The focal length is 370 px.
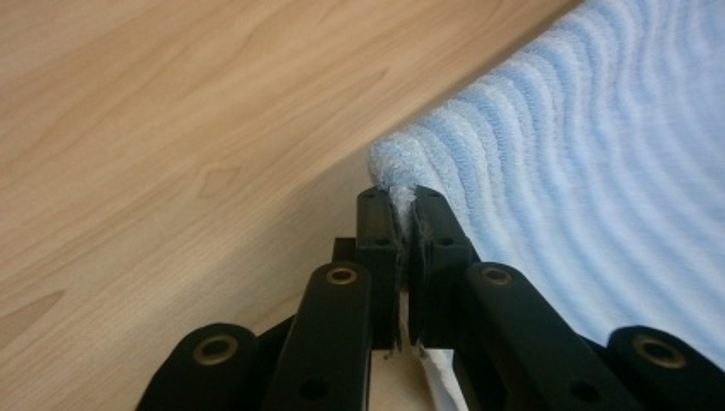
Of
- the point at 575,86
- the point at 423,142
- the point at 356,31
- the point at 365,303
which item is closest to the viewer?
the point at 365,303

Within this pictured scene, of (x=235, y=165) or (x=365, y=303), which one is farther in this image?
(x=235, y=165)

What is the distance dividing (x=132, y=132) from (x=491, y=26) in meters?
0.201

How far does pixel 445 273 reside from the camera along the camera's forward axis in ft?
0.262

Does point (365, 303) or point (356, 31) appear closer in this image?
point (365, 303)

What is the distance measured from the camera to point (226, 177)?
0.558 ft

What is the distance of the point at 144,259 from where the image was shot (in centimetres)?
15.4

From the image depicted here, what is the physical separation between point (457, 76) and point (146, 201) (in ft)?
0.546

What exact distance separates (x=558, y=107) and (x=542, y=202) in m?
0.044

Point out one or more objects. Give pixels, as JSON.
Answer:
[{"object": "towel", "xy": [599, 172]}]

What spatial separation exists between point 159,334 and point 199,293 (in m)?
0.021

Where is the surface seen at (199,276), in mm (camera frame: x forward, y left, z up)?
(154, 67, -30)

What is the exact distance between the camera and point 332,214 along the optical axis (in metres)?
0.168

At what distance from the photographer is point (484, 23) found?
215mm

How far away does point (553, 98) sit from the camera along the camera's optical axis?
0.165 meters

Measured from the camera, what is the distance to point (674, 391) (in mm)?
50

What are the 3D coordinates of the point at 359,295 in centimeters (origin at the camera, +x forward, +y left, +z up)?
(6.9, 0.0, -1.7)

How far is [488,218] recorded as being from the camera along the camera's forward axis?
0.544 ft
